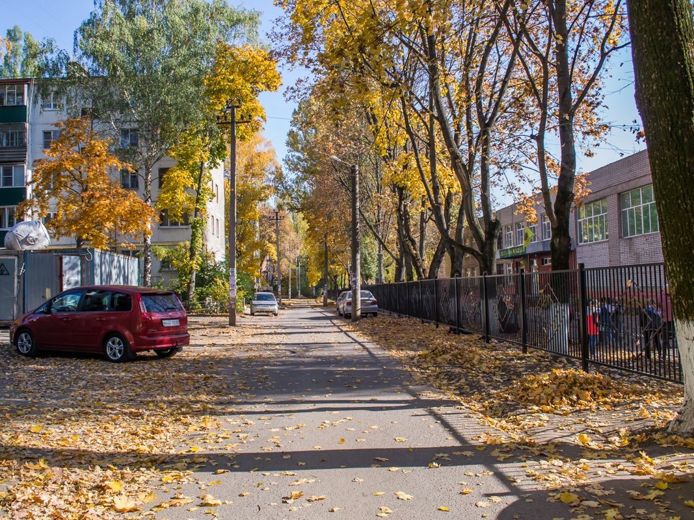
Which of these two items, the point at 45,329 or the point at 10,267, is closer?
the point at 45,329

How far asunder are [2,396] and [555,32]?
13496 millimetres

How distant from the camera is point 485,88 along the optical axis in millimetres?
20354

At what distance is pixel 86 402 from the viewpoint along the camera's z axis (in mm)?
9040

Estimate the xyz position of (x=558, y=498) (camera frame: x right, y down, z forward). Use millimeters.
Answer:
(1618, 1826, 4758)

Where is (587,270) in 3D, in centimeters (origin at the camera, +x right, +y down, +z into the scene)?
(394, 16, 1017)

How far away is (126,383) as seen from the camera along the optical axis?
10.8 m

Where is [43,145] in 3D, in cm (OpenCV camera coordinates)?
(-2038, -766, 4125)

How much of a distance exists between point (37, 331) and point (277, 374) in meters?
5.88

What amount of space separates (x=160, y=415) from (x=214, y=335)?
13.2 metres

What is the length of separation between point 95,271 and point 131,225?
80.3 inches

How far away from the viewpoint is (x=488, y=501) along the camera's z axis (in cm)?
476

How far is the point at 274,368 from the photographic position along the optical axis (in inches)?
501

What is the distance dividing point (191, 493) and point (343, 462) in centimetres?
147

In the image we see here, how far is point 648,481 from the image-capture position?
5.06m

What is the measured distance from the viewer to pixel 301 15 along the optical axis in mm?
15846

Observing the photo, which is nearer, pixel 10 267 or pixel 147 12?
pixel 10 267

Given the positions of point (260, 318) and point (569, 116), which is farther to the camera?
point (260, 318)

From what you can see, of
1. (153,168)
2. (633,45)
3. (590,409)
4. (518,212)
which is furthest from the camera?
(153,168)

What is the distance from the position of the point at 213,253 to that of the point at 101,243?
1852cm

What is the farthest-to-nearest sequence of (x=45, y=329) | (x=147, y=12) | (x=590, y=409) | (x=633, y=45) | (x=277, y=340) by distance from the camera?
1. (x=147, y=12)
2. (x=277, y=340)
3. (x=45, y=329)
4. (x=590, y=409)
5. (x=633, y=45)

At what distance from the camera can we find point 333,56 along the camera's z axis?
12.6 m

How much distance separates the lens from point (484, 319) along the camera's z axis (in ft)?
51.3
